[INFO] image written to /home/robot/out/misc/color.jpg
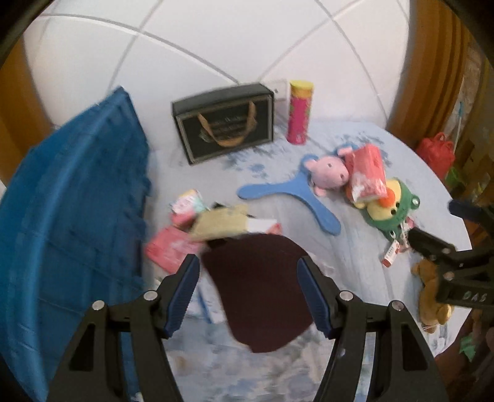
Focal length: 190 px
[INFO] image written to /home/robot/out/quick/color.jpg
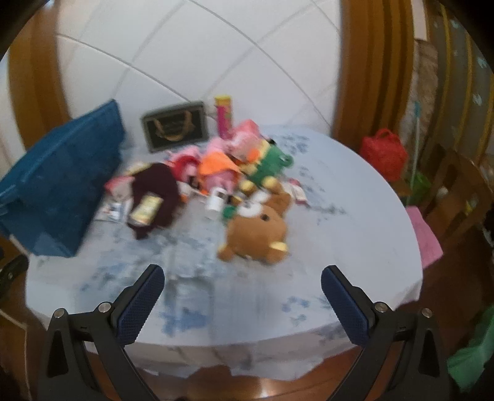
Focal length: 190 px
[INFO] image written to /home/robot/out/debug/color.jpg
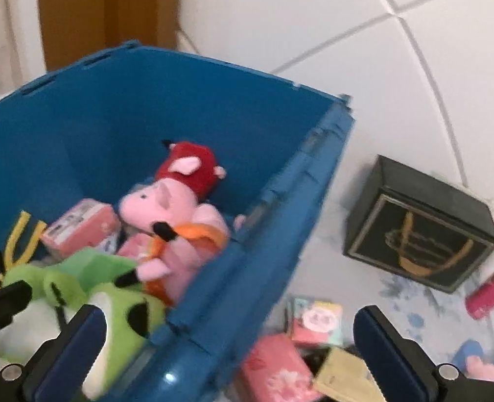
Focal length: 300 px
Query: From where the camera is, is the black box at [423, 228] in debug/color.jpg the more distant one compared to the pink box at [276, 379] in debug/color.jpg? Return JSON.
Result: {"estimate": true}
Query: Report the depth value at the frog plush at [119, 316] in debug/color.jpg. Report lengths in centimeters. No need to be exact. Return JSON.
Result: {"estimate_cm": 25}
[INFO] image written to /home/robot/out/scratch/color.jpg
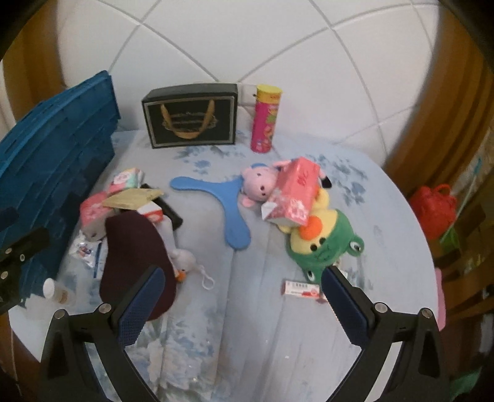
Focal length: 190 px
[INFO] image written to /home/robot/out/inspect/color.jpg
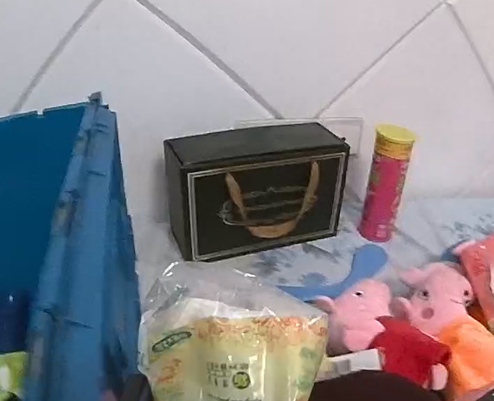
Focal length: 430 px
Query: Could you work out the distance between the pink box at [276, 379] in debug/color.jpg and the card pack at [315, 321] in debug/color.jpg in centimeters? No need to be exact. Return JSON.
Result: {"estimate_cm": 12}
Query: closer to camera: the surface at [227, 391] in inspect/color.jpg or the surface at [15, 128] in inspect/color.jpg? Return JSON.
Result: {"estimate": "surface at [227, 391] in inspect/color.jpg"}
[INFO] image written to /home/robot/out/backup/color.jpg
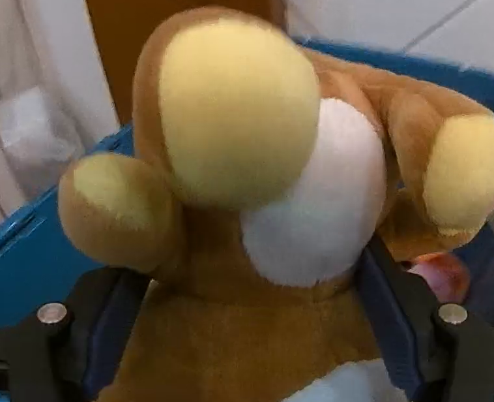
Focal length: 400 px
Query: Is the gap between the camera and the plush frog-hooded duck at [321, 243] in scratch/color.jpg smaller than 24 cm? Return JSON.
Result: {"estimate": false}
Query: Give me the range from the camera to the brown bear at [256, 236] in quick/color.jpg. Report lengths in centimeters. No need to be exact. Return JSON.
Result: {"estimate_cm": 34}
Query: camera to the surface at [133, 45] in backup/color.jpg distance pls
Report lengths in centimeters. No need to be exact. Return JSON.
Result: {"estimate_cm": 75}
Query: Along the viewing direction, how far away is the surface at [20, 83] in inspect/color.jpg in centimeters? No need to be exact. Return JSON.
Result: {"estimate_cm": 62}
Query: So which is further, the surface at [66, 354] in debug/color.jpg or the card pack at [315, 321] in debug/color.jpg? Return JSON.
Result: {"estimate": "card pack at [315, 321] in debug/color.jpg"}
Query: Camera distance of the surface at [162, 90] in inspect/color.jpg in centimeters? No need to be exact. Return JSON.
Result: {"estimate_cm": 69}
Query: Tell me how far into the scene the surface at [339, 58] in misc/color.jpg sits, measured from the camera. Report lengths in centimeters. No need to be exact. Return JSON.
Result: {"estimate_cm": 46}
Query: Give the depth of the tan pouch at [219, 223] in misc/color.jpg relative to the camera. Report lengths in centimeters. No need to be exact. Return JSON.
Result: {"estimate_cm": 34}
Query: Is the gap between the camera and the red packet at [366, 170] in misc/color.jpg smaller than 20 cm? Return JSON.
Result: {"estimate": false}
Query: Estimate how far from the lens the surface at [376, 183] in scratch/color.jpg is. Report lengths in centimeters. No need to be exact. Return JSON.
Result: {"estimate_cm": 54}
